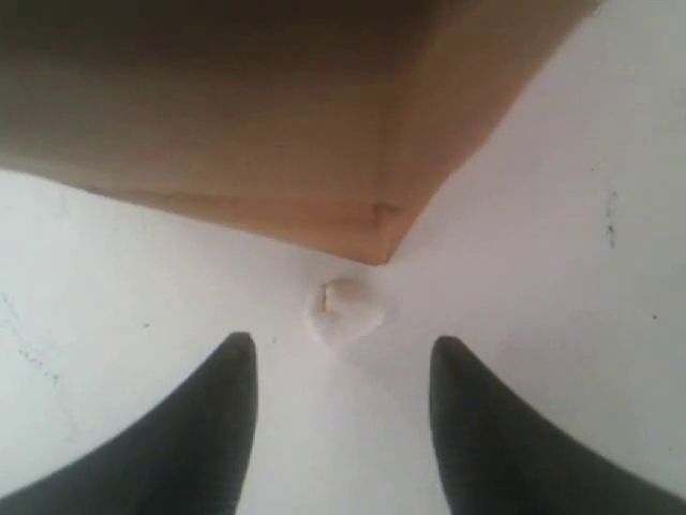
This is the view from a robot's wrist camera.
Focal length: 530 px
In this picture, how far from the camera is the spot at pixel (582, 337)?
around 15.6 cm
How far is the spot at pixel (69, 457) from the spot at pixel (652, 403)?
around 17.1 cm
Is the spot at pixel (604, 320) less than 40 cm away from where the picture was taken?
yep
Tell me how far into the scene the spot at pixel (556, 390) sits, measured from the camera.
around 15.5 cm
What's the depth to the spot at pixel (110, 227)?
around 16.2 cm
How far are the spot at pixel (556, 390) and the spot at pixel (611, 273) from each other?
around 3.8 cm
